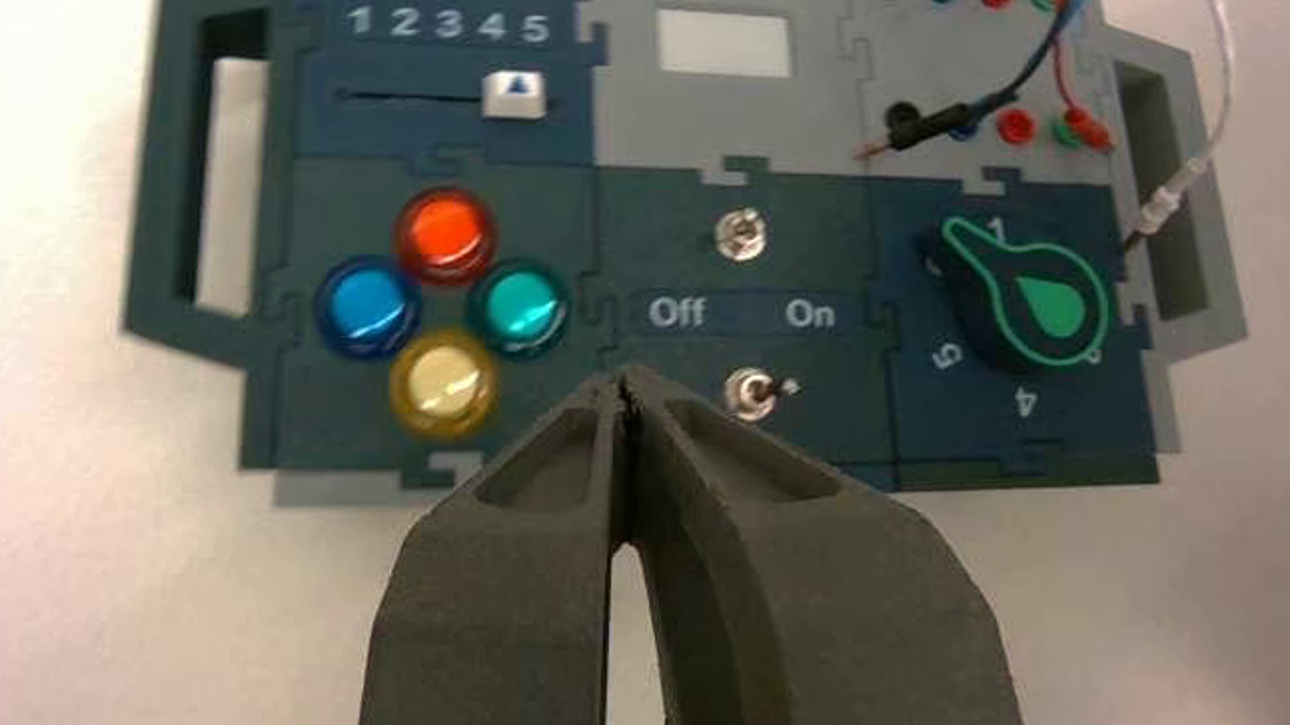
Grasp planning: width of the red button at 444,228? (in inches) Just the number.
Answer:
1.2
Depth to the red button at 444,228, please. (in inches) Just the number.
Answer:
10.6
